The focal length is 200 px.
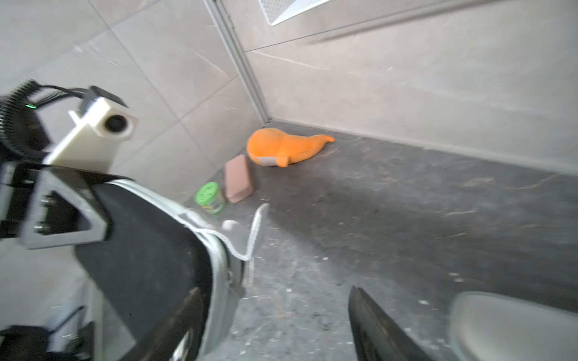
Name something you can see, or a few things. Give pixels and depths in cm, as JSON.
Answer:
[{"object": "orange plush whale", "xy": [281, 146], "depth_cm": 50.6}, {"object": "pink case", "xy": [239, 178], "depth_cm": 54.5}, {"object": "green tin", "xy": [209, 193], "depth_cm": 51.6}]

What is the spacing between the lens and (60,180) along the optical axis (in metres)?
0.160

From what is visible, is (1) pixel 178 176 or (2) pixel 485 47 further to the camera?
(1) pixel 178 176

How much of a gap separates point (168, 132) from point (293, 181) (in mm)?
441

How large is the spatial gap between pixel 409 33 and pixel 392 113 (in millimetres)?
135

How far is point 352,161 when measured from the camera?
1.526 feet

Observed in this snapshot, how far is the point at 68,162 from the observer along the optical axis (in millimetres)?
178

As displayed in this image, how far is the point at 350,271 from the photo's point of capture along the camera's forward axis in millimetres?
316

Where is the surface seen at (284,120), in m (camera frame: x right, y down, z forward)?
(0.023, -0.202, 0.720)

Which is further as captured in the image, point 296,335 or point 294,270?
point 294,270

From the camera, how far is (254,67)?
0.666 m

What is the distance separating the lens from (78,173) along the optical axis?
177mm

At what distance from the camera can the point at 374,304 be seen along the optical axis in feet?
0.257

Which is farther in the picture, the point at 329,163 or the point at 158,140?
the point at 158,140

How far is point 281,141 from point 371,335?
1.528 ft

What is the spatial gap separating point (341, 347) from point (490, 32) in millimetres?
425

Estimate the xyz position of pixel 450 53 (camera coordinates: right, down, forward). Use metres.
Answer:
(0.257, -0.177, 0.300)

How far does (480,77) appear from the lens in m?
0.294
